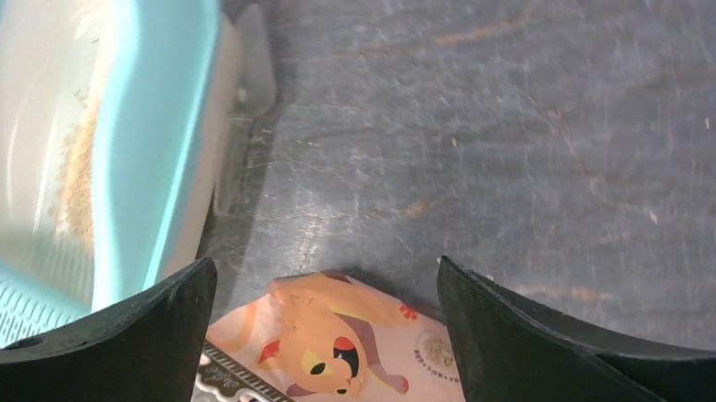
Along the gripper's pointing direction, would the litter box at (107, 92) lie beyond a 9.2 cm advance?
(A) Yes
(B) No
A
For alignment with the litter box at (107, 92), is a rightward move of the end effector required?
(A) Yes
(B) No
B
